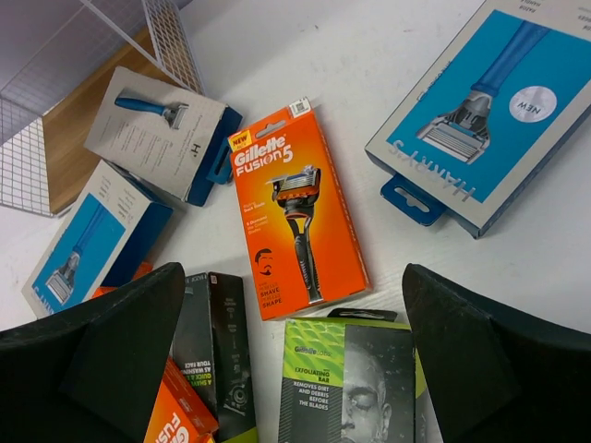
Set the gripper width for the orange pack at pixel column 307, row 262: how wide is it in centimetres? approximately 10.1 cm
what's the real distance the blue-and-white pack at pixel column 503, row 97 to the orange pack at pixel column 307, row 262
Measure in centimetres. approximately 19.8 cm
